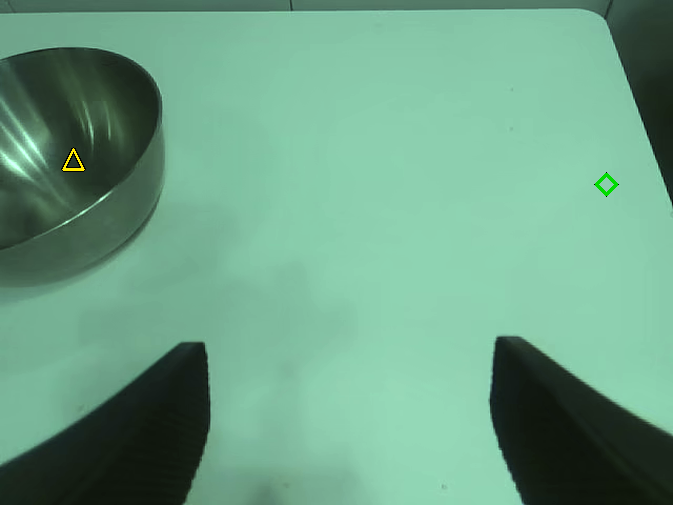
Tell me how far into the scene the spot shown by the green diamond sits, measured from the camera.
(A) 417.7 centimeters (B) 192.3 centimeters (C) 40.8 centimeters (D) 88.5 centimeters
C
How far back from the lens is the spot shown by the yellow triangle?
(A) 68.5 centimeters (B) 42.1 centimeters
B
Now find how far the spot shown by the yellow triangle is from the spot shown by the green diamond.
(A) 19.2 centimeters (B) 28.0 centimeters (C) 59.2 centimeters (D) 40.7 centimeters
D
